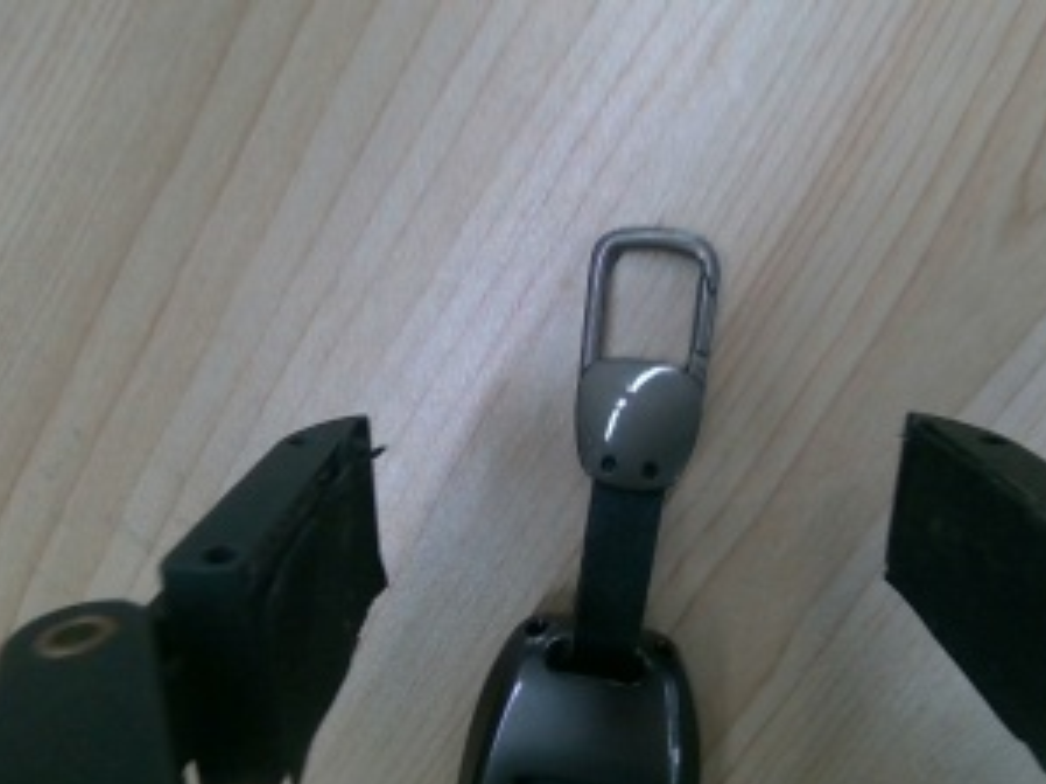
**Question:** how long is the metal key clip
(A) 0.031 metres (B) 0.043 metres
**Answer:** (B) 0.043 metres

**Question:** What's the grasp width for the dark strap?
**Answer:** 0.011 metres.

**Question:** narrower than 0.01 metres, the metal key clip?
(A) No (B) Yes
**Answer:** (A) No

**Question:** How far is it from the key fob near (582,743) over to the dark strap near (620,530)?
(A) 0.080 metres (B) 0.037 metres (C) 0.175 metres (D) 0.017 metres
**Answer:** (B) 0.037 metres

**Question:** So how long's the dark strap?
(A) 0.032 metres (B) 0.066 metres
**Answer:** (A) 0.032 metres

